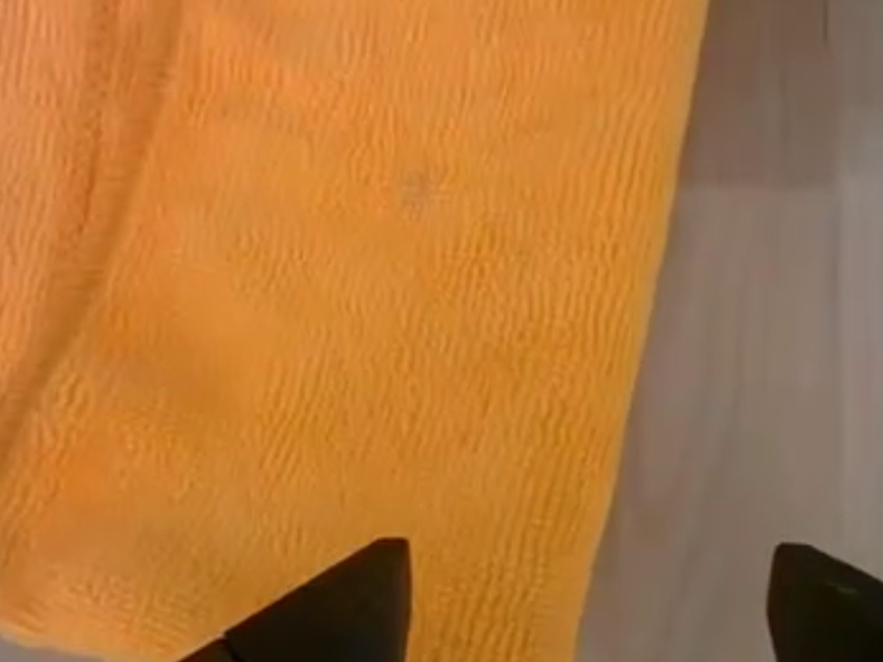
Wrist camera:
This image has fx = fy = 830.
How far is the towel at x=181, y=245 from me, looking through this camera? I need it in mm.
roughly 146 mm
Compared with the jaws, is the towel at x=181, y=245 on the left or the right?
left
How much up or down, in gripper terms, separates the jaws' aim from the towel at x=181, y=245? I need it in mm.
up 38 mm
